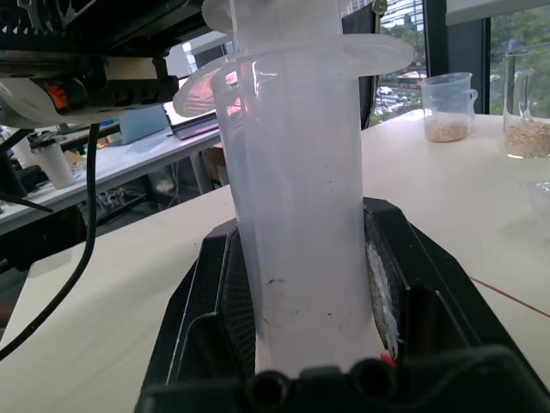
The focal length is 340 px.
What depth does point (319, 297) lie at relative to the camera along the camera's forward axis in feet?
0.264

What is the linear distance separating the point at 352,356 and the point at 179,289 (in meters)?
0.048

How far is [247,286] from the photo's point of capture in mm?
85

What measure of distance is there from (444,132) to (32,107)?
1.795 ft

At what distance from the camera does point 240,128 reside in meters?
0.076

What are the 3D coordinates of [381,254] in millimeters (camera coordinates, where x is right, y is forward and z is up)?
(24, 72, -10)

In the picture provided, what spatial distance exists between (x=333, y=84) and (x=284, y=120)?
1.3 centimetres

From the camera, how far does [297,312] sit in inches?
3.22

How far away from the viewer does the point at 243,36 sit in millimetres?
77

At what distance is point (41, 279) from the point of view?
0.458 metres

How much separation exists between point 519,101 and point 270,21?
0.446 m

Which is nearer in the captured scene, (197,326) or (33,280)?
(197,326)

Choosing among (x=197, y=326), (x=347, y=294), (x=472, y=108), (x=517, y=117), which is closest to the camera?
(x=197, y=326)

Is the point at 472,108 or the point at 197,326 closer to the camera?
the point at 197,326

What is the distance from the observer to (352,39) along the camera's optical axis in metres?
0.071

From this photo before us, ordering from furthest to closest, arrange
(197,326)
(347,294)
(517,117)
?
(517,117) > (347,294) > (197,326)

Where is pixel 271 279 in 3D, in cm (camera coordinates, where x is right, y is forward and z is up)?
(0.0, 8.1, -1.7)

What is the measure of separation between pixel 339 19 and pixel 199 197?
0.522 m

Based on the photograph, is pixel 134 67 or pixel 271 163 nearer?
pixel 271 163

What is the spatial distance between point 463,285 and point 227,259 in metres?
0.048

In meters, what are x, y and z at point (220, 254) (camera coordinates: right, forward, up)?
(-0.011, 0.077, -0.011)

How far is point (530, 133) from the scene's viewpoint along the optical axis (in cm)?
40.7

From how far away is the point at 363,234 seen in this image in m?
0.083
